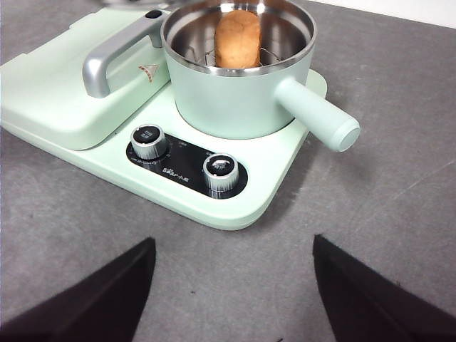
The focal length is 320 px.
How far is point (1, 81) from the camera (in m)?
0.367
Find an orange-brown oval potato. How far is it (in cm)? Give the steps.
Location: (236, 39)
Edges: (215, 39), (261, 39)
Size in the image = 261 − 215 = 46 px
Real size ≈ 4.7 cm
Depth = focal length × real size ÷ size in the image = 320 × 4.7 ÷ 46 = 32.7 cm
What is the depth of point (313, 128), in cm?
28.3
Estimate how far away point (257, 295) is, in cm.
29.8
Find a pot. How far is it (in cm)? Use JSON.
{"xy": [239, 93], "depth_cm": 30.1}
